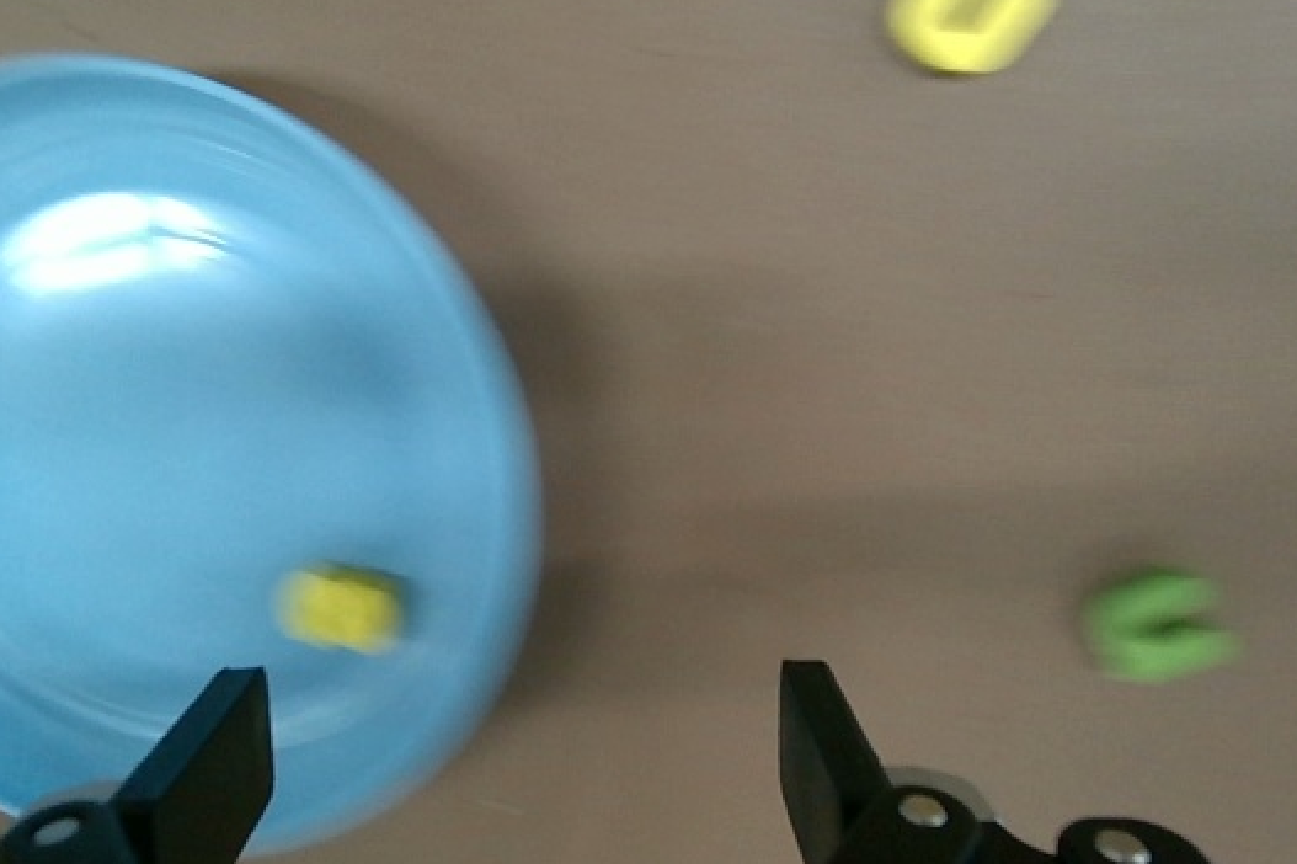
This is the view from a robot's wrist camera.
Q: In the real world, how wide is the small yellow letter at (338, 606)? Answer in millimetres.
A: Maybe 21 mm.
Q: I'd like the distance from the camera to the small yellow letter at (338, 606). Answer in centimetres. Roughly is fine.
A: The camera is 24 cm from the small yellow letter at (338, 606).
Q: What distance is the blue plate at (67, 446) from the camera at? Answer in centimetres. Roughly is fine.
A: About 25 cm.
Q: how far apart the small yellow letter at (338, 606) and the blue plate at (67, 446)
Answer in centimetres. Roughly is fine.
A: The distance is about 8 cm.
